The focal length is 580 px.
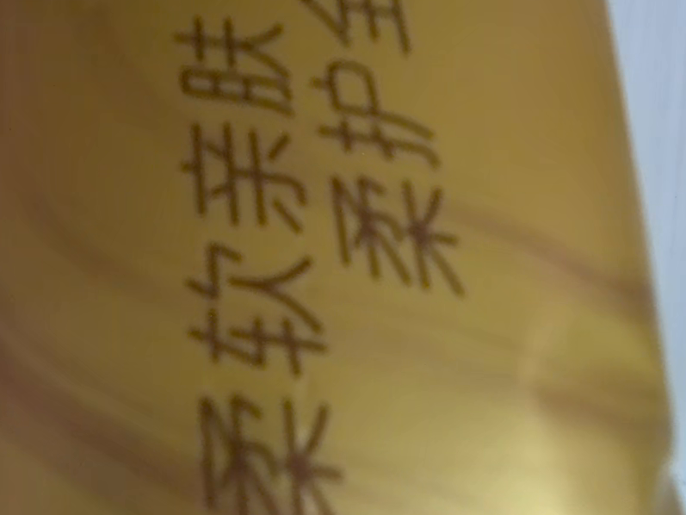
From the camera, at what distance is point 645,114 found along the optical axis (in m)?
0.196

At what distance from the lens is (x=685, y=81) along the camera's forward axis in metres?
0.202

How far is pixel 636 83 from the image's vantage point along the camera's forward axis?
19.9 cm

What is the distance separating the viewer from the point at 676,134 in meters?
0.195

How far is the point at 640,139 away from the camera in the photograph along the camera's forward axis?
19.3 centimetres

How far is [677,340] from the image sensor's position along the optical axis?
17.4 cm

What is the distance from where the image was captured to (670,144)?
0.636ft
